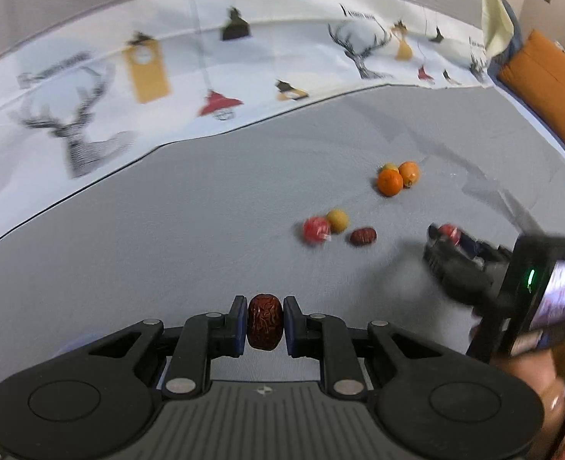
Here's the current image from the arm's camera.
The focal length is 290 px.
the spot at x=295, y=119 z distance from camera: 45.6 cm
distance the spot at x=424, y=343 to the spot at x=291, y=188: 30.6 cm
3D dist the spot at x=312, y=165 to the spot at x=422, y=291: 22.5 cm
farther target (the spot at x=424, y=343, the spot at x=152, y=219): the spot at x=152, y=219
